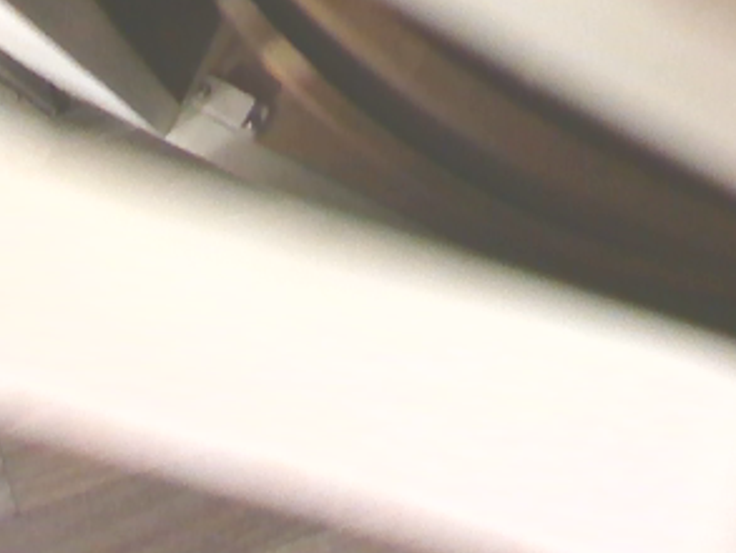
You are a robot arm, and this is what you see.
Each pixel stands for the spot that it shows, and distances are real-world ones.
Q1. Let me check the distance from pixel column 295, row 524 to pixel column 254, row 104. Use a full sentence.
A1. The vector from pixel column 295, row 524 to pixel column 254, row 104 has a length of 268 millimeters.

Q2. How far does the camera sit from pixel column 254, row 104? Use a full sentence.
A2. Pixel column 254, row 104 lies at roughly 840 millimeters from the camera.

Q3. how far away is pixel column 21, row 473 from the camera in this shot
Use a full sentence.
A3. Relative to the camera, pixel column 21, row 473 sits at a depth of 942 millimeters.

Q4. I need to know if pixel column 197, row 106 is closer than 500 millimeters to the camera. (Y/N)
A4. N

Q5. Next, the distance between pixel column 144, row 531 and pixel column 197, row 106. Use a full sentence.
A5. The Euclidean distance from pixel column 144, row 531 to pixel column 197, row 106 measures 270 millimeters.

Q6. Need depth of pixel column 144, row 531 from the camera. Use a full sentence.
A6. Seen from the camera, pixel column 144, row 531 lies at a depth of 945 millimeters.

